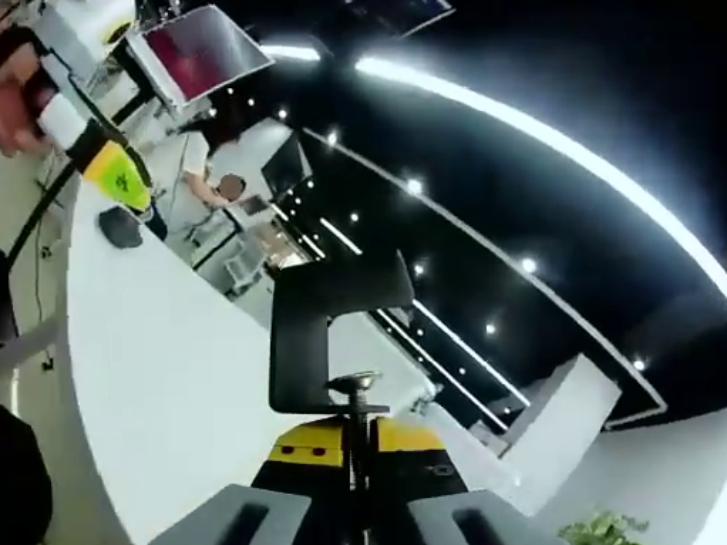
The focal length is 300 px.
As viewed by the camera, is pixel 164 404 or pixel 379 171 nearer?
pixel 164 404

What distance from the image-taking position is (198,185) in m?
1.444

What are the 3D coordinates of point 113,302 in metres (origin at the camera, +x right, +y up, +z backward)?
(-0.244, -0.029, -0.215)

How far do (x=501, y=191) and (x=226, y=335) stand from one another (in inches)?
111.25

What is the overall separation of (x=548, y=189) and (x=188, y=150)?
105.79 inches

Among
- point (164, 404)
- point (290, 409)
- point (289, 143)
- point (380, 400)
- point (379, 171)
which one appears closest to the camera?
point (290, 409)

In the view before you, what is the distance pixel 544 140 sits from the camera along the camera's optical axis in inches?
59.32

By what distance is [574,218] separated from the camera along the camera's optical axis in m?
2.125

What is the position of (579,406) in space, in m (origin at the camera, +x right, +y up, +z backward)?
(2.256, -1.400, -2.296)

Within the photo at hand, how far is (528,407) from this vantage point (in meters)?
2.921

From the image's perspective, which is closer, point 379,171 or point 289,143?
point 289,143

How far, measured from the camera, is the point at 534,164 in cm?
215.1

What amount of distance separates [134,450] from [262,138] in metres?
5.449

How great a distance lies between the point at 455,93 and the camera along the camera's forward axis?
181.1 cm

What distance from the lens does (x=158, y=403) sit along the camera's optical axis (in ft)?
0.610

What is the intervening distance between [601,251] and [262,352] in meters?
2.748

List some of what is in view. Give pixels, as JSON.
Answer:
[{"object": "black C-shaped clamp fixture", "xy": [322, 320]}]

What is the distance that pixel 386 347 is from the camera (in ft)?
3.113
